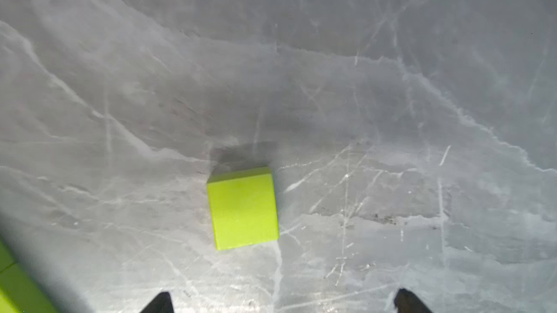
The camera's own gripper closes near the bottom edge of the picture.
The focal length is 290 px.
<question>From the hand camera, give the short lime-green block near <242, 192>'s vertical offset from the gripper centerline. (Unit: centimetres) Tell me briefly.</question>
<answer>Looks like 1.2 cm up.</answer>
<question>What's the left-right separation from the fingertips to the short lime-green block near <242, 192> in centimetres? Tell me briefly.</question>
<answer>About 2.1 cm left.</answer>
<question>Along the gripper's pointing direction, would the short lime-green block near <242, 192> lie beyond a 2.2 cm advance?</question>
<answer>yes</answer>
